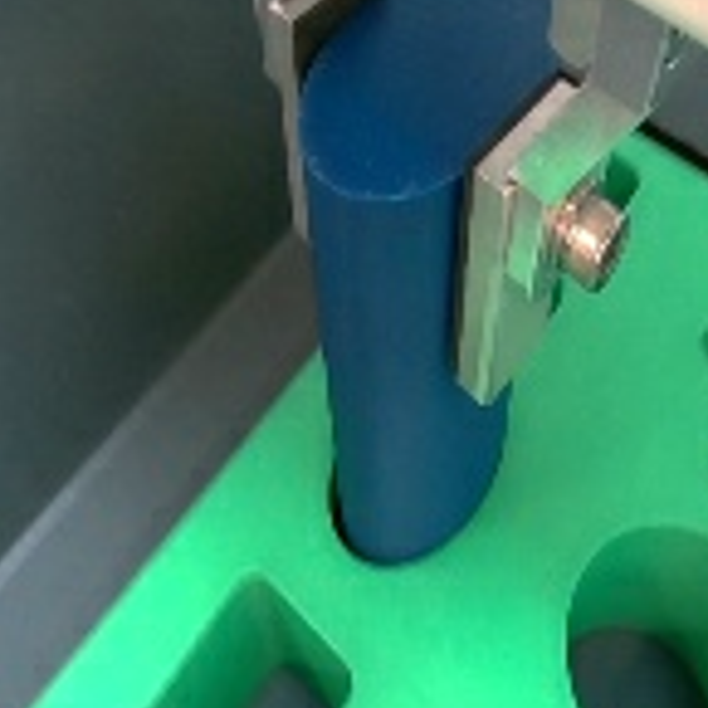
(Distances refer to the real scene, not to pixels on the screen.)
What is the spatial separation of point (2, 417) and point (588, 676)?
0.18m

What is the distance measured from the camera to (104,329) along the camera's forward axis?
25.3 cm

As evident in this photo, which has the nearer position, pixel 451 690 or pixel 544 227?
pixel 544 227

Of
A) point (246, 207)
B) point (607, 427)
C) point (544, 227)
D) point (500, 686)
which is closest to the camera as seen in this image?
point (544, 227)

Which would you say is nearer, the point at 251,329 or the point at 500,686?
the point at 500,686

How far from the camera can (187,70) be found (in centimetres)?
25.0

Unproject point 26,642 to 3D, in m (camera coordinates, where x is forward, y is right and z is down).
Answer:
(0.232, -0.101, 0.067)

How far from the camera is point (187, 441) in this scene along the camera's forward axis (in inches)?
10.37

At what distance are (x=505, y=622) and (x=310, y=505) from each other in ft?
0.17

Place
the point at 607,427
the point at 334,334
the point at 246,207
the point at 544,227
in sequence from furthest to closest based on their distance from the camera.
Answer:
the point at 246,207, the point at 607,427, the point at 334,334, the point at 544,227

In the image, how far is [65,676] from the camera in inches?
6.92

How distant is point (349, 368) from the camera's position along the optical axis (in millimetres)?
141

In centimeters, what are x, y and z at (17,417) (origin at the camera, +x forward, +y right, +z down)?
(23.6, -10.4, 1.5)

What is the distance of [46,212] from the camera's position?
227 millimetres

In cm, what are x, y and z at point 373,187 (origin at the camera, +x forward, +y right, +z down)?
(11.3, 0.3, -1.8)

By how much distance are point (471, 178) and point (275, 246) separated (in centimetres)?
19.4

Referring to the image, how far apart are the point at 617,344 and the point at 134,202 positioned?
0.15 meters

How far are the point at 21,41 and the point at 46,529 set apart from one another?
0.11 m

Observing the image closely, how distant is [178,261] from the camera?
10.55 inches

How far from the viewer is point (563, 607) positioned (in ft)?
0.58

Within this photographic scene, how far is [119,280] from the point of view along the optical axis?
25.2 cm

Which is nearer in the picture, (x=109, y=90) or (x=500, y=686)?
(x=500, y=686)
